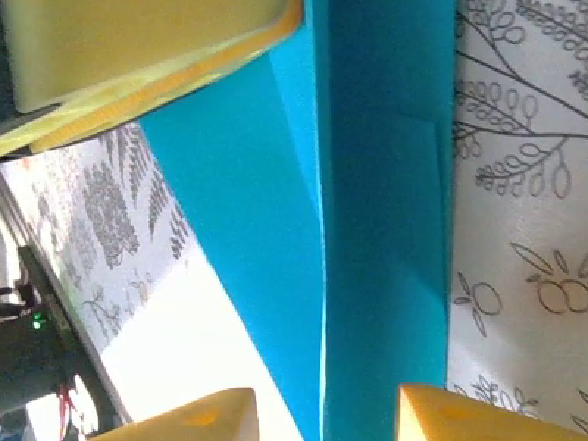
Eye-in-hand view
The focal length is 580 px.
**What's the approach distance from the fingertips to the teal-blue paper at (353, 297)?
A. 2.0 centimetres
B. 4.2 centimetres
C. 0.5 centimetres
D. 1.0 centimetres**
A.

